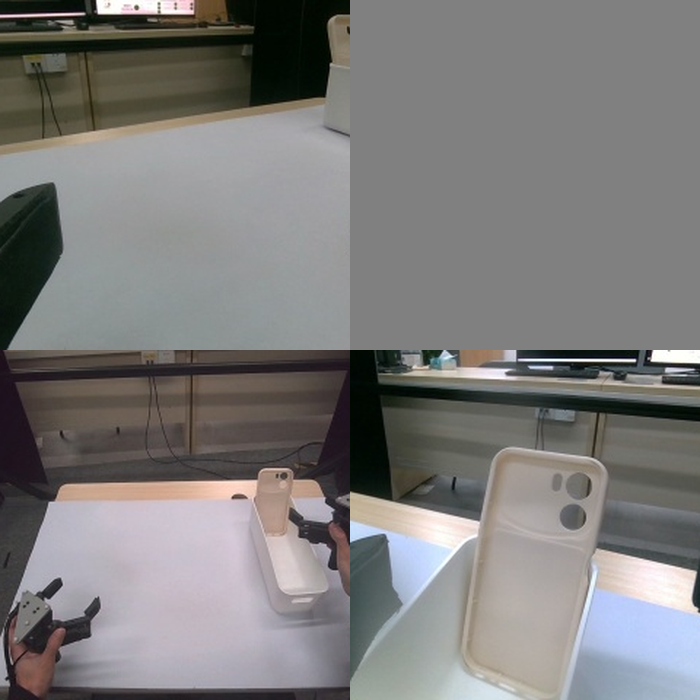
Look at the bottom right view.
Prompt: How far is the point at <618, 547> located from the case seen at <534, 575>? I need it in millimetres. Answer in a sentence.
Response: The straight-line distance between the point at <618, 547> and the case seen at <534, 575> is 1447 mm.

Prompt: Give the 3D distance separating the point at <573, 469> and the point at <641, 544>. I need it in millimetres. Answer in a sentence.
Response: Measured in 3D, the distance from the point at <573, 469> to the point at <641, 544> is 1529 mm.

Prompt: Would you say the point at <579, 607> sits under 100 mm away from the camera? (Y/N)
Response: N

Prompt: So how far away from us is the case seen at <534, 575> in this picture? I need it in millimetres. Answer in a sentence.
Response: The estimated depth of the case seen at <534, 575> from the camera is 229 mm.

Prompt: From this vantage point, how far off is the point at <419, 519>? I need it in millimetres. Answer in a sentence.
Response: The estimated depth of the point at <419, 519> from the camera is 480 mm.

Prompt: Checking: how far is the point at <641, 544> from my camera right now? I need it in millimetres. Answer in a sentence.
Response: The z-distance from the camera to the point at <641, 544> is 1629 mm.

